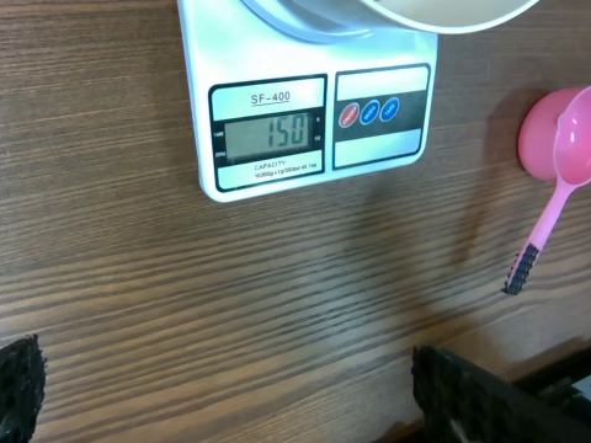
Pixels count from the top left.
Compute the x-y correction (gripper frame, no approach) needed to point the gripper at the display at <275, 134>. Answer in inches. The sideways and vertical offset from the gripper's axis to the display at <275, 134> is 0.8 in right and 0.8 in up.
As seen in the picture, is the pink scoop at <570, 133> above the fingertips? Yes.
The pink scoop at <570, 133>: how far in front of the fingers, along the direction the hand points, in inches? Looking down the gripper's axis, the fingertips are behind the pink scoop at <570, 133> by 9.4 in.
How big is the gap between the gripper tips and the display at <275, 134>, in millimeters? The distance separating the display at <275, 134> from the fingertips is 145 mm.
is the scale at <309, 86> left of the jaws no
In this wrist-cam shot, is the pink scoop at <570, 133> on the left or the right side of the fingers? From the hand's current position, the pink scoop at <570, 133> is to the right.
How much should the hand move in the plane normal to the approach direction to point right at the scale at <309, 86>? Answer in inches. The in-plane displacement from the gripper axis to the scale at <309, 86> amounts to 1.5 in right and 1.7 in up.
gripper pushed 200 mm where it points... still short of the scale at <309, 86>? no
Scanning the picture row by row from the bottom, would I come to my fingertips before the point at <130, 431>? No.
